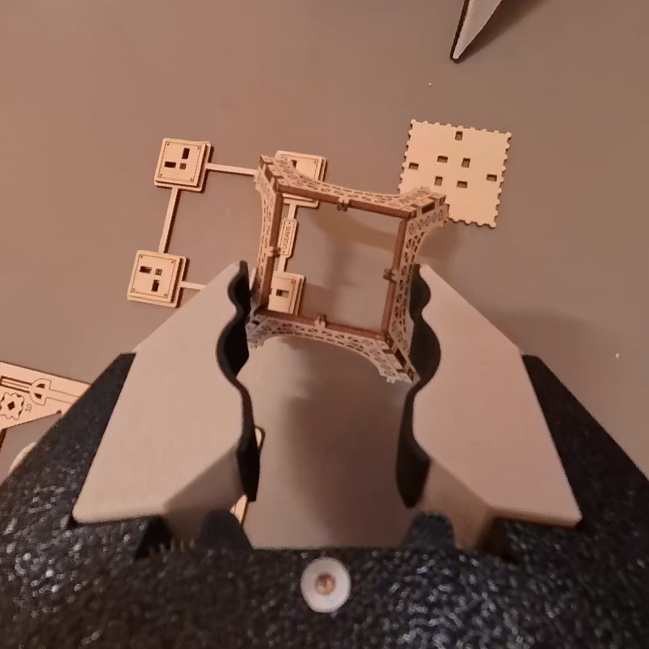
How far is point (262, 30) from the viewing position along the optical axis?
0.203 meters

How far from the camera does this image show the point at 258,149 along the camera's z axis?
19.8cm

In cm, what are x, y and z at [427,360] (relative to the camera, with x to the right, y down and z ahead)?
(2.6, 0.9, 9.9)

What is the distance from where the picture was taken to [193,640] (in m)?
0.047

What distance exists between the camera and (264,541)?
0.183 metres

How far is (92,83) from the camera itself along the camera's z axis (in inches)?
8.29

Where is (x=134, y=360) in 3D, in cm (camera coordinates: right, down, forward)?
(-4.3, 0.8, 9.1)

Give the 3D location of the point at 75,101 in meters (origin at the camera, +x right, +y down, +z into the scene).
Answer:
(-0.132, -0.119, 0.211)

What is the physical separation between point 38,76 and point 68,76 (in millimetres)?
17

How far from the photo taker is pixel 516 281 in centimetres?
18.0

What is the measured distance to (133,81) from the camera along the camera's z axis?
20.8cm

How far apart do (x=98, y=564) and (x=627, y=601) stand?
7.0 centimetres

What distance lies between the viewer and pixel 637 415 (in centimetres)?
17.1

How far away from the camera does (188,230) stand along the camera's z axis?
0.651ft
